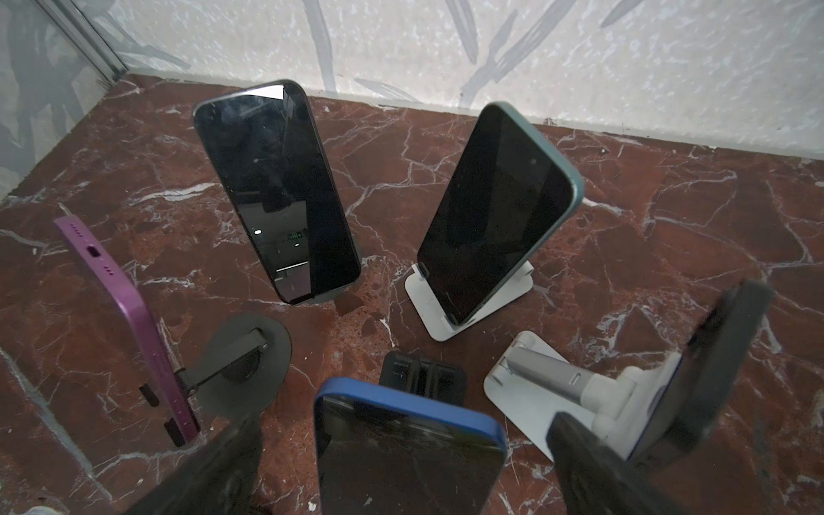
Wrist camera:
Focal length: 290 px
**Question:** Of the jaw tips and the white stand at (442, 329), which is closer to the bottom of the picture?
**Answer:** The jaw tips.

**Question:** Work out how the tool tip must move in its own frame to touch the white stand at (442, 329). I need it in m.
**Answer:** right by 0.033, down by 0.078, forward by 0.141

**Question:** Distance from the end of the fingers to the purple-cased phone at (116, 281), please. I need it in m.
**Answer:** 0.128

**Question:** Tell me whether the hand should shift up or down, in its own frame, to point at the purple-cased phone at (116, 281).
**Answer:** up

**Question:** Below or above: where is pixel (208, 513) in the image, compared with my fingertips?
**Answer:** Below.

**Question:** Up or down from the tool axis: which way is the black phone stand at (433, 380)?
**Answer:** down

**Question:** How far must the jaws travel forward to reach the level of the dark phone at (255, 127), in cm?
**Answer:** 14.0

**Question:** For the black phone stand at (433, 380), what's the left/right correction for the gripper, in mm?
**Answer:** right by 22

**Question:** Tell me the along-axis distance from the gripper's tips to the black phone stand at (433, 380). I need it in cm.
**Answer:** 9.7

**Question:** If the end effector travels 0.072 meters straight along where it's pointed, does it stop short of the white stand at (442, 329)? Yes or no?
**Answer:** Yes.

